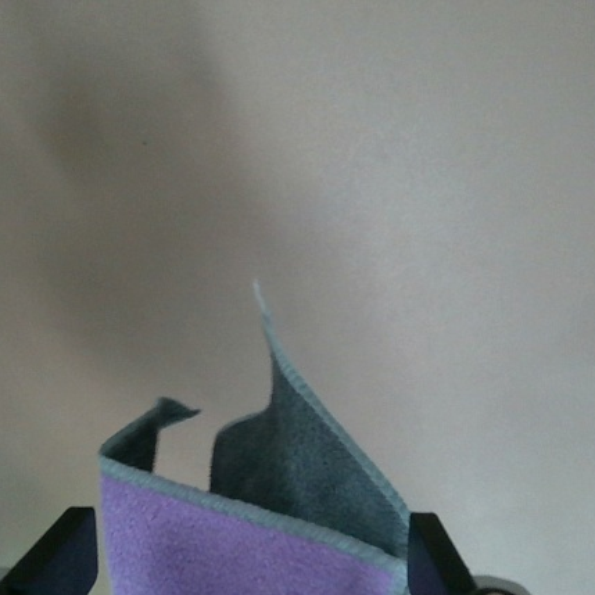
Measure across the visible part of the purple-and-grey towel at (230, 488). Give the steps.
Actual size ≈ 10.1 cm
Opposite edges: (101, 488), (393, 488)
Size in the image = 393 - 101 = 292 px
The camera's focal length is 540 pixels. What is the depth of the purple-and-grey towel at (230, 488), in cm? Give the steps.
Depth = focal length · actual size / size in the image = 540 · 10.1 / 292 = 18.7 cm
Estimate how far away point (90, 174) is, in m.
0.40
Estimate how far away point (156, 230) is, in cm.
42.8
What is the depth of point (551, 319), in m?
0.49
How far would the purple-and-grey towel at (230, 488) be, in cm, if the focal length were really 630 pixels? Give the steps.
Depth = focal length · actual size / size in the image = 630 · 10.1 / 292 = 21.8 cm
